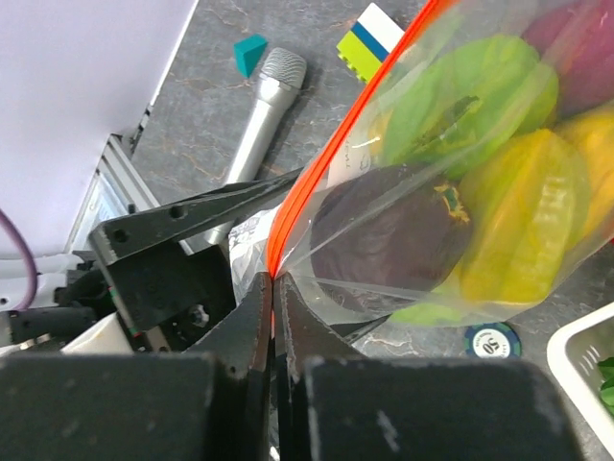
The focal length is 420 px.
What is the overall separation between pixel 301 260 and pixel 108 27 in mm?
622

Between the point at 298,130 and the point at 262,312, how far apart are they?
1.223 ft

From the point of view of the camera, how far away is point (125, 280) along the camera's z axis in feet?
0.697

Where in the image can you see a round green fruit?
(459, 96)

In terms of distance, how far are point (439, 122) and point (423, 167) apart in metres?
0.017

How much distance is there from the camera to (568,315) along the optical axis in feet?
0.985

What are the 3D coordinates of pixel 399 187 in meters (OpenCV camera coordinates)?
(0.034, -0.016, 0.155)

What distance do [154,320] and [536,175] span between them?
0.632 ft

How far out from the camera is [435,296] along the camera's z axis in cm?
18.1

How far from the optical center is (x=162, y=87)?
0.616 meters

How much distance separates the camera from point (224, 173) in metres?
0.521

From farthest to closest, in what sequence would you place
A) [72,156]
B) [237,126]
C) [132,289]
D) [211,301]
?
[72,156]
[237,126]
[211,301]
[132,289]

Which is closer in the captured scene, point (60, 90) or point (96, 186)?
point (60, 90)

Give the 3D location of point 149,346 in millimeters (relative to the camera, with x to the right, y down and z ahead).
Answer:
(-88, 64, 224)

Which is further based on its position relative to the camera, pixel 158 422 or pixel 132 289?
pixel 132 289

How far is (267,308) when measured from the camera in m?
0.105

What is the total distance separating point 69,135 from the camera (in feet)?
2.169

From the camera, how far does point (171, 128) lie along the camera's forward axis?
1.955ft
